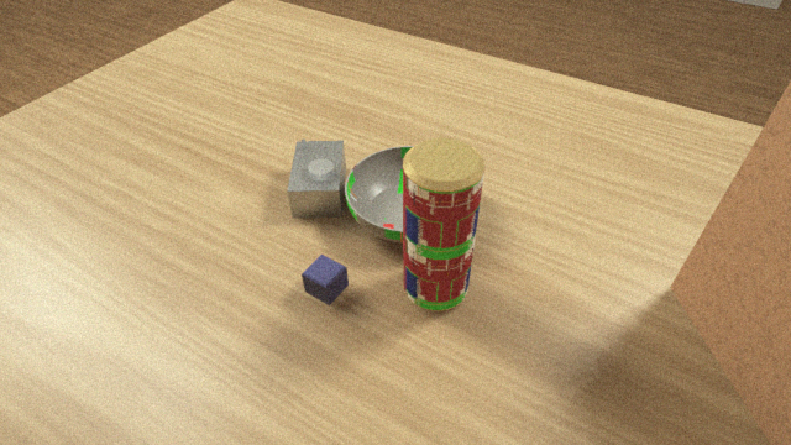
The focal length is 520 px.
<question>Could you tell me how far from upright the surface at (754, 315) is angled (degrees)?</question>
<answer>0 deg</answer>
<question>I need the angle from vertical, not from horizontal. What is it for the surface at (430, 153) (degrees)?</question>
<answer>90 deg</answer>
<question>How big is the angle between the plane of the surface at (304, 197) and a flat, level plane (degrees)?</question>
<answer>88 deg</answer>
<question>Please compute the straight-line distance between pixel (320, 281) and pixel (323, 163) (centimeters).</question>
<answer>12.6 centimetres</answer>
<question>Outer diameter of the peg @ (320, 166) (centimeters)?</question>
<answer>2.3 centimetres</answer>
